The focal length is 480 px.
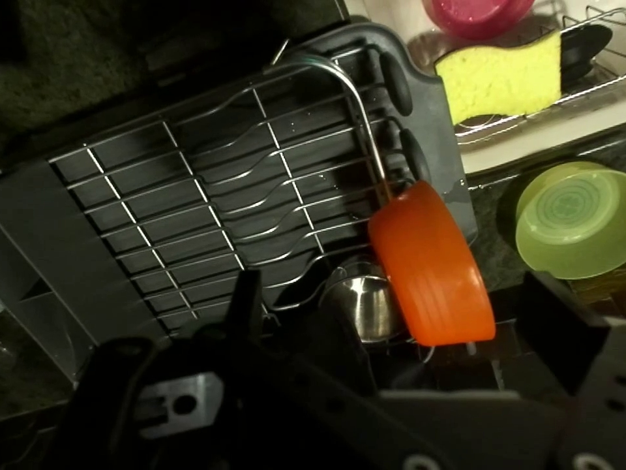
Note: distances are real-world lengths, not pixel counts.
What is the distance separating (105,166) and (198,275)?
152 millimetres

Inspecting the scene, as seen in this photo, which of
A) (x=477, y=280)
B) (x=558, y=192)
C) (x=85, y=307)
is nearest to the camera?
(x=477, y=280)

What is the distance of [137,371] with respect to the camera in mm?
99

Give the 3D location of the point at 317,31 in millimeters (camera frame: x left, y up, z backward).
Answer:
(-4, 180, -423)

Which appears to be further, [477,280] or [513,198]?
[513,198]

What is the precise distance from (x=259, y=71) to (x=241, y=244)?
8.64 inches

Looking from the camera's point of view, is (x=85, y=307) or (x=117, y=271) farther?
(x=117, y=271)

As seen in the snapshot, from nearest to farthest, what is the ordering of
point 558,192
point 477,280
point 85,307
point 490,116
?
1. point 477,280
2. point 85,307
3. point 558,192
4. point 490,116

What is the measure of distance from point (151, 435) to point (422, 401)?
62 millimetres

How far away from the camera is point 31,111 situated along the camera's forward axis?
0.491 metres

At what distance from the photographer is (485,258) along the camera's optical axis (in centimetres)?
53.7

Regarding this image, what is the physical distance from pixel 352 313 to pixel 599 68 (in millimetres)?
384

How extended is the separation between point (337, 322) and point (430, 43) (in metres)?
0.379

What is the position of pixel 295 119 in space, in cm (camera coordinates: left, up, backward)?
(1.6, 10.3, -42.7)

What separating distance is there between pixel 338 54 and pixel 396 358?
11.59 inches

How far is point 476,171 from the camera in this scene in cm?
51.0

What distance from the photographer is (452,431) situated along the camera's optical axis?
0.285 feet

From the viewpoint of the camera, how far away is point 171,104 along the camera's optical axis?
1.157 feet

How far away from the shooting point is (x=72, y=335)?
476 millimetres

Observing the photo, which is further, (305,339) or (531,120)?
(531,120)

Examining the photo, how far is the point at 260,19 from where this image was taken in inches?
16.70

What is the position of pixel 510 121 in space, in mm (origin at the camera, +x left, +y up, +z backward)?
(-213, 122, -525)

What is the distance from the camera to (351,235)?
0.492 metres
